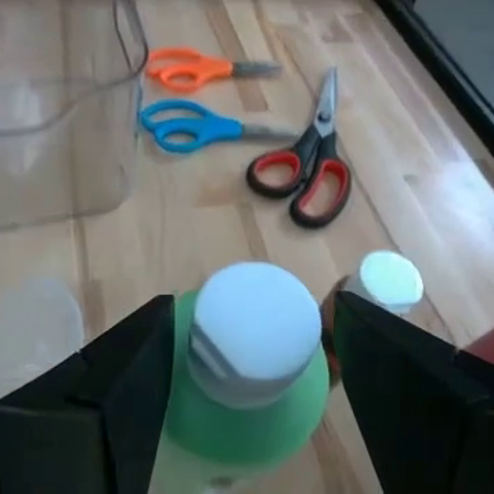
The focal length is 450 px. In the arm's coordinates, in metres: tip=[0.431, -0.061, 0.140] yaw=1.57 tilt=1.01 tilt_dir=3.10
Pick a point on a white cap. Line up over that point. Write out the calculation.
White cap: pixel (255, 335)
Where the gripper would land: (264, 320)
Offset right in the picture ~ -0.004 m
Offset up in the picture ~ -0.010 m
Picture right, in the arm's axes = (cos(yaw), sin(yaw)) = (cos(1.57), sin(1.57)) = (0.001, 1.000)
Picture up, in the arm's axes = (-sin(yaw), cos(yaw)) = (-1.000, 0.001)
Move = offset right * picture right + offset up * picture up = -0.004 * (0.001, 1.000) + (-0.010) * (-1.000, 0.001) = (0.010, -0.004) m
Goal = tip + move = (0.431, -0.061) + (0.010, -0.004) = (0.441, -0.065) m
Length of the move = sqrt(0.010**2 + (-0.004)**2) = 0.011 m
Lined up already (within 0.02 m)? 0.011 < 0.02, so yes
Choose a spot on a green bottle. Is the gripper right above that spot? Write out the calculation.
Green bottle: pixel (248, 389)
Where the gripper would land: (264, 320)
Offset right in the picture ~ -0.005 m
Offset up in the picture ~ -0.019 m
Picture right, in the arm's axes = (cos(yaw), sin(yaw)) = (cos(1.57), sin(1.57)) = (0.001, 1.000)
Picture up, in the arm's axes = (-sin(yaw), cos(yaw)) = (-1.000, 0.001)
Move = offset right * picture right + offset up * picture up = -0.005 * (0.001, 1.000) + (-0.019) * (-1.000, 0.001) = (0.019, -0.005) m
Goal = tip + move = (0.431, -0.061) + (0.019, -0.005) = (0.450, -0.066) m
Length of the move = sqrt(0.019**2 + (-0.005)**2) = 0.01965 m
Lined up (within 0.02 m)? 0.01965 < 0.02, so yes
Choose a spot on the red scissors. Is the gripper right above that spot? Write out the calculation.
Red scissors: pixel (313, 161)
Where the gripper would land: (264, 320)
Offset right in the picture ~ 0.071 m
Offset up in the picture ~ 0.213 m
Picture right, in the arm's axes = (cos(yaw), sin(yaw)) = (cos(1.57), sin(1.57)) = (0.001, 1.000)
Picture up, in the arm's axes = (-sin(yaw), cos(yaw)) = (-1.000, 0.001)
Move = offset right * picture right + offset up * picture up = 0.071 * (0.001, 1.000) + 0.213 * (-1.000, 0.001) = (-0.213, 0.071) m
Goal = tip + move = (0.431, -0.061) + (-0.213, 0.071) = (0.218, 0.010) m
Length of the move = sqrt((-0.213)**2 + 0.071**2) = 0.225 m
Lined up (within 0.02 m)? 0.225 >= 0.02, so no
